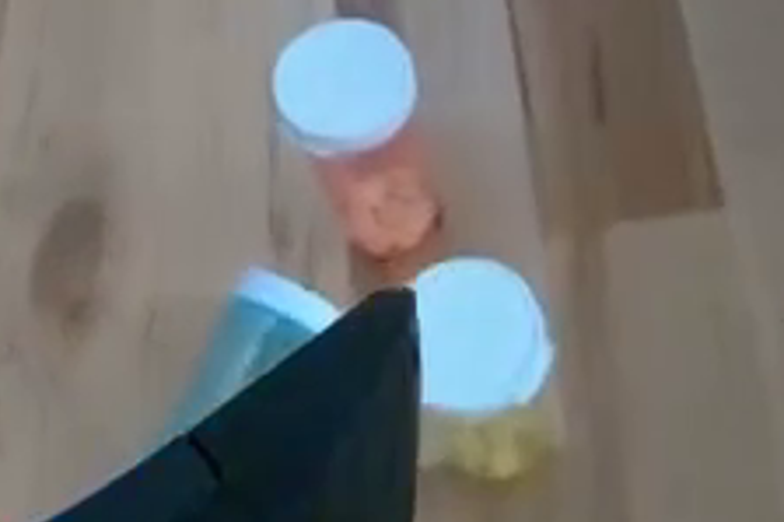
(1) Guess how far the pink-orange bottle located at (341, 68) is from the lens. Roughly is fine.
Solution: 8 inches
